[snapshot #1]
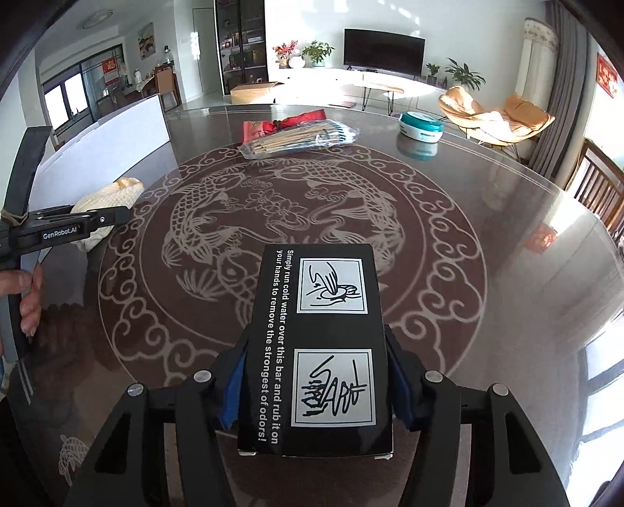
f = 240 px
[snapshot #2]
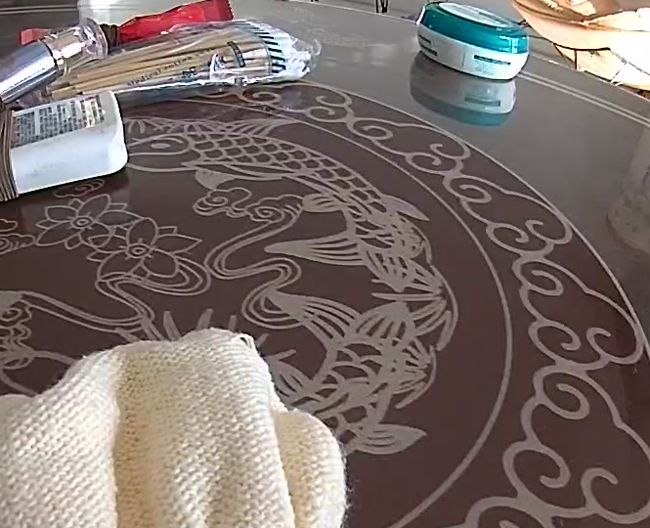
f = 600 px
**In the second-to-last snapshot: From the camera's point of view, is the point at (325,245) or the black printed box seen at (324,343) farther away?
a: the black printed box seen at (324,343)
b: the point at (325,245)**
b

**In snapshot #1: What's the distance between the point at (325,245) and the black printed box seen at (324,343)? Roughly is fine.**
2 inches

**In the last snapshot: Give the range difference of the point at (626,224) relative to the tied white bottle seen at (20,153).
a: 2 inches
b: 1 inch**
a

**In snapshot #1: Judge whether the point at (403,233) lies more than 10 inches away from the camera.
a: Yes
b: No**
b

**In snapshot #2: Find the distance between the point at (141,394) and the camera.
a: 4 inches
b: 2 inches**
a

